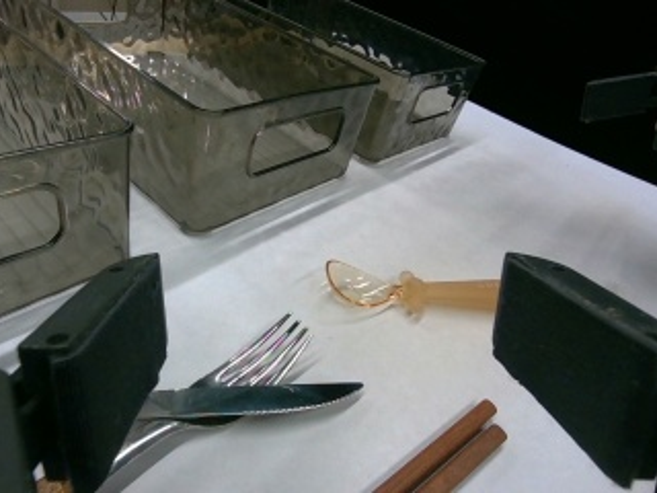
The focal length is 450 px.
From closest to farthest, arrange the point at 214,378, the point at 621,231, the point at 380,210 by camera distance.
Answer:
the point at 214,378
the point at 380,210
the point at 621,231

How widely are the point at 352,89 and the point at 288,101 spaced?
0.196 feet

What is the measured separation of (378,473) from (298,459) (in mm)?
32

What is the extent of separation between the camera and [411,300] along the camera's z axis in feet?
0.82

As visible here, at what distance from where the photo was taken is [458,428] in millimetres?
197

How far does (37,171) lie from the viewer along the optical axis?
0.15 meters

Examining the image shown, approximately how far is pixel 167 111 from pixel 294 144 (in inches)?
5.44

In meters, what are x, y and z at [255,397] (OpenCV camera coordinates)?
(-0.030, 0.061, 0.178)

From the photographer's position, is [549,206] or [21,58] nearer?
[21,58]

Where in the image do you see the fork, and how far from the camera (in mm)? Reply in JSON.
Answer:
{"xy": [265, 356], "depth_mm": 203}

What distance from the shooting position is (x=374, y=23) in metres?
0.49

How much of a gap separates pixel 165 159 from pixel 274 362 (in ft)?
0.40

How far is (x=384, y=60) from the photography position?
1.606 ft

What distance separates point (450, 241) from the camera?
1.049ft

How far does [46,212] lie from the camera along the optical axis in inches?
8.27

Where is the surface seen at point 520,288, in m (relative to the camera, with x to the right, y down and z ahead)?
(0.038, 0.008, 0.092)

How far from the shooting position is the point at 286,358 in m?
0.20

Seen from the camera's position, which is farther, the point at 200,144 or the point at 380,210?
the point at 380,210
